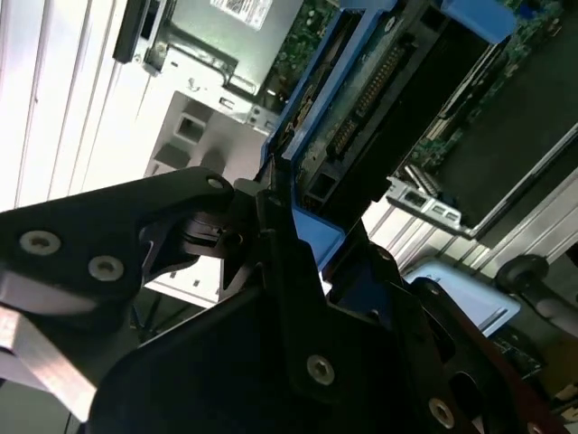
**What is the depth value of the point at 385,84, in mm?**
Approximately 112mm.

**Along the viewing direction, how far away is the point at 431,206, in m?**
Maybe 0.314m.

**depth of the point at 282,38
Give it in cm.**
About 25.6cm.

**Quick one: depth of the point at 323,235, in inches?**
Roughly 5.0in from the viewpoint.

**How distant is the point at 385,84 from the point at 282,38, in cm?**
Approximately 17.1cm.

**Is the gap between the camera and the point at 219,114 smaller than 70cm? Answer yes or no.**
Yes

